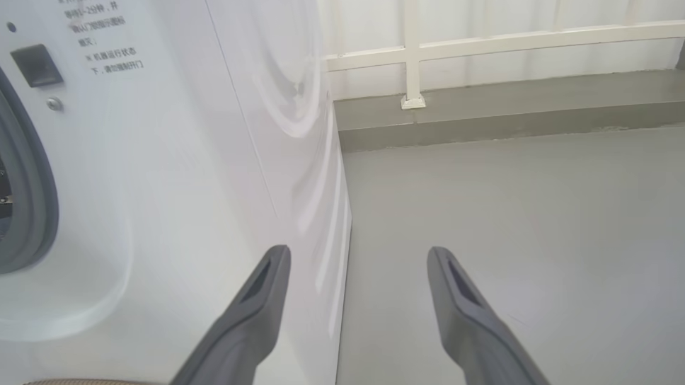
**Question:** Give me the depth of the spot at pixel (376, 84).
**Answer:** 39.5 in.

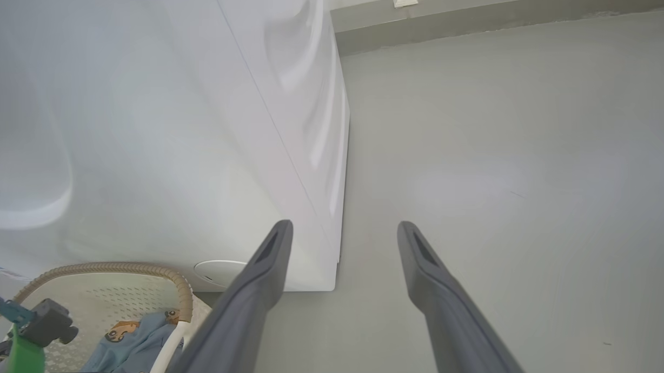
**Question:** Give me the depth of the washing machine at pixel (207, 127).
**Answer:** 5.3 in.

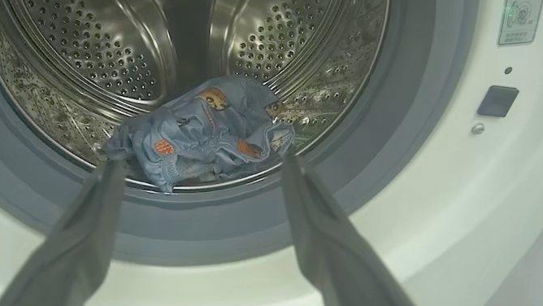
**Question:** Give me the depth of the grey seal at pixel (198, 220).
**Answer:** 12.4 in.

